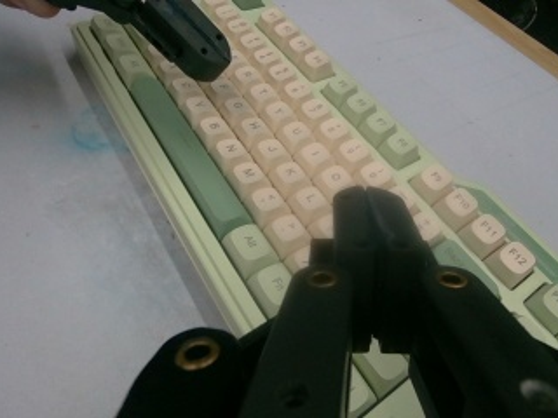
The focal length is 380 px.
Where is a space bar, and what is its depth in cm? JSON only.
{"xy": [215, 197], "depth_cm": 18.0}
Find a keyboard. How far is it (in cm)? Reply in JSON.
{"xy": [251, 143], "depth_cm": 20.6}
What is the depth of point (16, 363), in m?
0.148
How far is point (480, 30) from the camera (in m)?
0.417
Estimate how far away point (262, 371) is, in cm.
5.2
